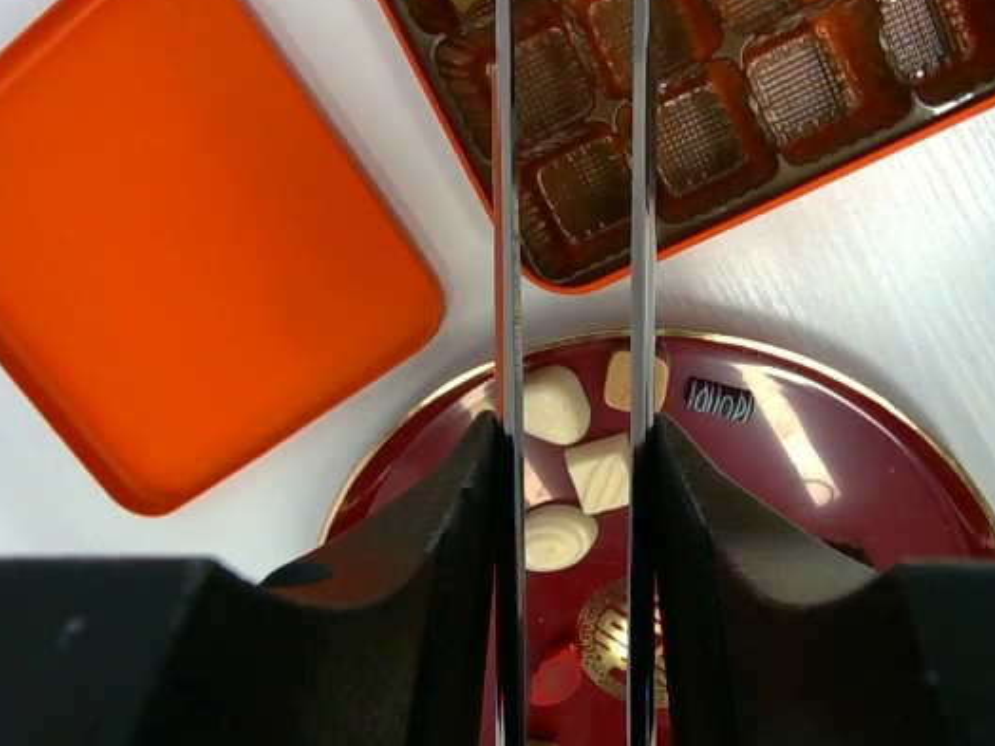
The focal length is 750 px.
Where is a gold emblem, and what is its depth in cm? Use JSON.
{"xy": [604, 615], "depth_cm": 33.3}
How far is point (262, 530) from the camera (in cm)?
34.4
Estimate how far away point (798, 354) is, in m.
0.30
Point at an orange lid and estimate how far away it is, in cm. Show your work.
Location: (200, 274)
Endpoints: (19, 39), (295, 428)
Size in the image = √((295 − 19)² + (428 − 39)²) = 477 px
Actual size ≈ 18.7 cm
Depth = focal length × actual size ÷ size in the image = 750 × 18.7 ÷ 477 = 29.4 cm
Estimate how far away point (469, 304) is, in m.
0.30
